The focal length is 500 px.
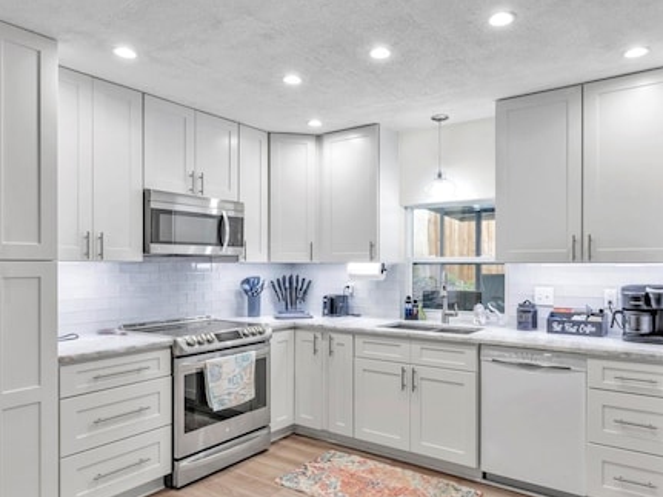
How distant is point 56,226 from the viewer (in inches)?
105

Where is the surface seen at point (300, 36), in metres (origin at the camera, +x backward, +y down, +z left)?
(-2.53, -1.05, 0.15)

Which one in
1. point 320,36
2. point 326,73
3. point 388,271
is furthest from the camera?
point 388,271

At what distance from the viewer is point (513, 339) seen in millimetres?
2990

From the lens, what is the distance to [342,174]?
167 inches

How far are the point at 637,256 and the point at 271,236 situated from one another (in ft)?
9.05

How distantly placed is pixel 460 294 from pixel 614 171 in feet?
4.97

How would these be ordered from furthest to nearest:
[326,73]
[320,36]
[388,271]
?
[388,271] → [326,73] → [320,36]

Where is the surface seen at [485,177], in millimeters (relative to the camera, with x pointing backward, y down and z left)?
(-3806, -545, -1196)

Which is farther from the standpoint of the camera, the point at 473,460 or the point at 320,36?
the point at 473,460

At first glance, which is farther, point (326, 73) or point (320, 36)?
point (326, 73)

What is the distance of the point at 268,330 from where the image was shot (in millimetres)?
3770

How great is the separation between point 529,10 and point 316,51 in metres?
1.09

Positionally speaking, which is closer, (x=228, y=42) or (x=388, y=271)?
(x=228, y=42)

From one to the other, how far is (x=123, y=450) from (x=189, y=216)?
5.12ft

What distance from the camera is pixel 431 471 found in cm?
328

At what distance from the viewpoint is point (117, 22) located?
245 cm

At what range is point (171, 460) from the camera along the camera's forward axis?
10.3 ft

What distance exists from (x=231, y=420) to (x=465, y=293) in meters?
2.01

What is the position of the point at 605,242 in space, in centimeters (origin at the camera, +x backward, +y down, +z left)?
(-292, -4, -166)

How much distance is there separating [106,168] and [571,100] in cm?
291

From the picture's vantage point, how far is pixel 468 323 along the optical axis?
3.84 meters

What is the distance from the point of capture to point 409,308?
13.4 ft
